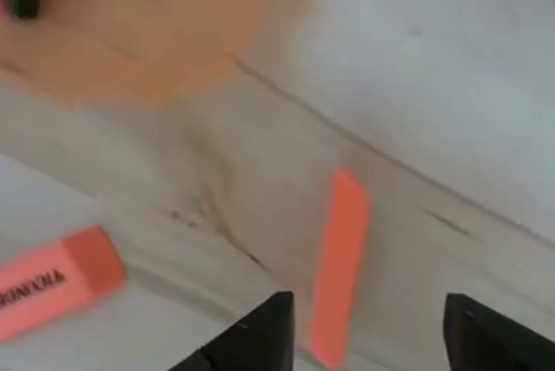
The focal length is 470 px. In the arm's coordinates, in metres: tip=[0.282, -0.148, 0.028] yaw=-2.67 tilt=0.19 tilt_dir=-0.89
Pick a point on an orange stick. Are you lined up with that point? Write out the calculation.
Orange stick: pixel (346, 218)
Going straight down, the gripper lands at: (364, 266)
Error right in the image ≈ -0.006 m
Error up in the image ≈ 0.015 m
Image right, in the arm's axes = (cos(yaw), sin(yaw)) = (cos(-2.67), sin(-2.67)) = (-0.891, -0.454)
Image up, in the arm's axes = (-sin(yaw), cos(yaw)) = (0.454, -0.891)
Move = error right × image right + error up × image up = -0.006 × (-0.891, -0.454) + 0.015 × (0.454, -0.891) = (0.012, -0.011) m
New position = tip + move = (0.282, -0.148) + (0.012, -0.011) = (0.294, -0.159) m
Distance to move = √(0.012² + (-0.011)²) = 0.016 m
Lined up (within 0.02 m)? 0.016 < 0.02, so yes
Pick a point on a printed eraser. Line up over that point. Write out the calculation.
Printed eraser: pixel (50, 281)
Going straight down, the gripper lands at: (364, 266)
Error right in the image ≈ -0.097 m
Error up in the image ≈ -0.003 m
Image right, in the arm's axes = (cos(yaw), sin(yaw)) = (cos(-2.67), sin(-2.67)) = (-0.891, -0.454)
Image up, in the arm's axes = (-sin(yaw), cos(yaw)) = (0.454, -0.891)
Move = error right × image right + error up × image up = -0.097 × (-0.891, -0.454) + (-0.003) × (0.454, -0.891) = (0.085, 0.047) m
New position = tip + move = (0.282, -0.148) + (0.085, 0.047) = (0.367, -0.101) m
Distance to move = √(0.085² + 0.047²) = 0.097 m
Lined up already (within 0.02 m)? 0.097 ≥ 0.02, so no
